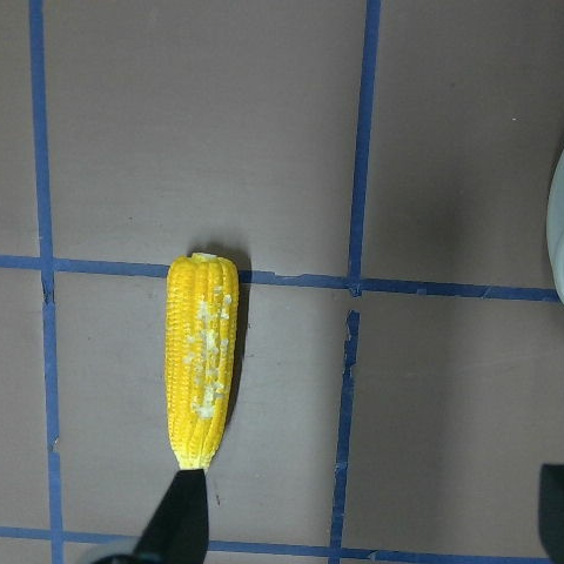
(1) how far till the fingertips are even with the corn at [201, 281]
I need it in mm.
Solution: Still 224 millimetres.
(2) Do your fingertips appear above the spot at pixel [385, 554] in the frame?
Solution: Yes.
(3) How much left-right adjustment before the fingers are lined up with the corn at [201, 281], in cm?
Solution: Just about 10 centimetres left.
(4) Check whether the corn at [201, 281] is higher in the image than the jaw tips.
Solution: Yes.
